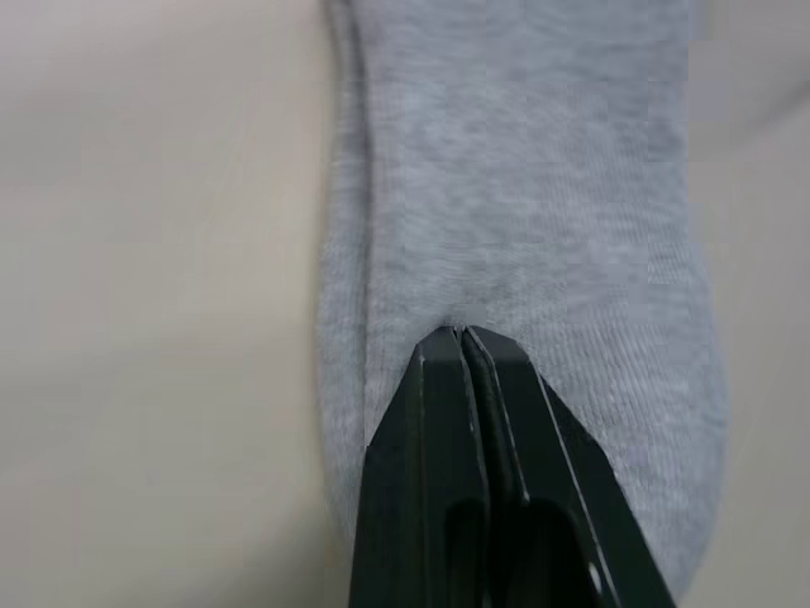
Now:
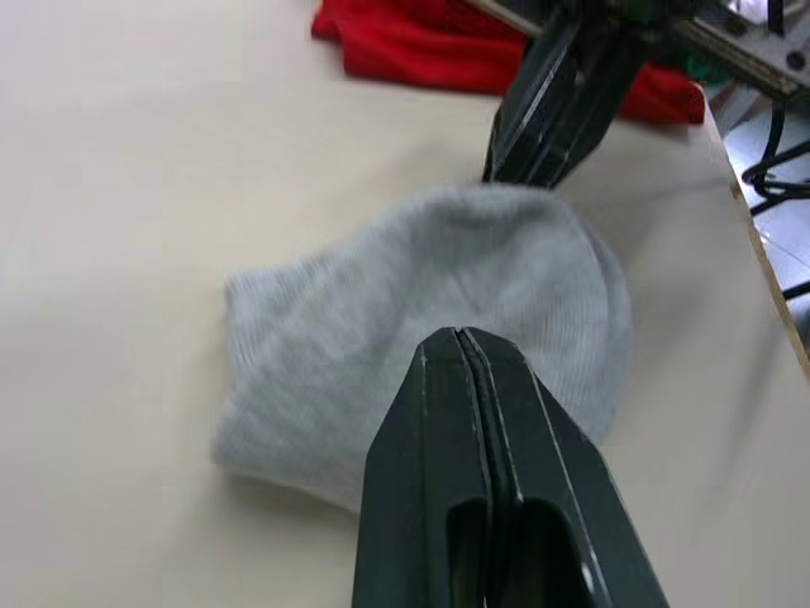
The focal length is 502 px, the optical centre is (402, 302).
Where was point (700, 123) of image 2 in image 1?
out of view
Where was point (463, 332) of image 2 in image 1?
on the gripper
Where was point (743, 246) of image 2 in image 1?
out of view
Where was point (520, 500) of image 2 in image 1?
on the gripper
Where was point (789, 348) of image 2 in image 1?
out of view
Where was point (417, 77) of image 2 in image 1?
out of view
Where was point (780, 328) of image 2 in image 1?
out of view
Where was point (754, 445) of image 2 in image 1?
out of view
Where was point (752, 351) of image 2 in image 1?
out of view
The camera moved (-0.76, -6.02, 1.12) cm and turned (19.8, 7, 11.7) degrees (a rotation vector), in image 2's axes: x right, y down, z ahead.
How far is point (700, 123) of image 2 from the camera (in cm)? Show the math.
Match in image 1: out of view, so can't triangulate
Depth by eye ≈ 26.2 cm
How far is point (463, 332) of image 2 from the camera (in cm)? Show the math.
Match in image 1: it moves with the camera, so can't triangulate
Depth by eye ≈ 9.2 cm
